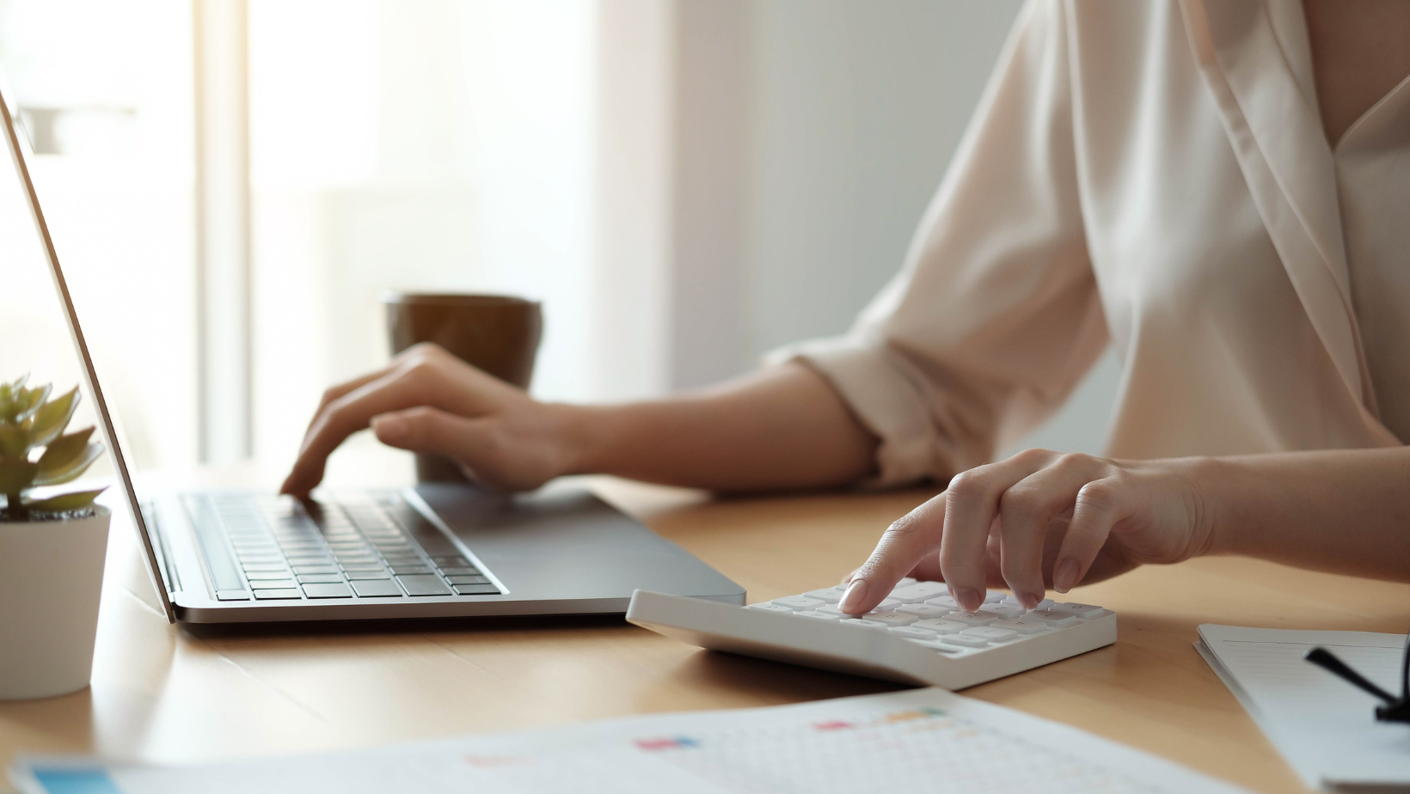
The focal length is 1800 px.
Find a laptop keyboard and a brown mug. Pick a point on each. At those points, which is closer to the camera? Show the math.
Laptop keyboard: at (326, 550), depth ≈ 79.4 cm
Brown mug: at (468, 340), depth ≈ 103.8 cm
Compare the depths: 79.4 < 103.8
Closer to the camera: laptop keyboard
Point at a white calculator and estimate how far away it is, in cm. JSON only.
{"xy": [889, 633], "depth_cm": 63.7}
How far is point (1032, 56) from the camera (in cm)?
109.8
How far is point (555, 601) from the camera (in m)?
0.72
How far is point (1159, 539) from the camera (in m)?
0.74
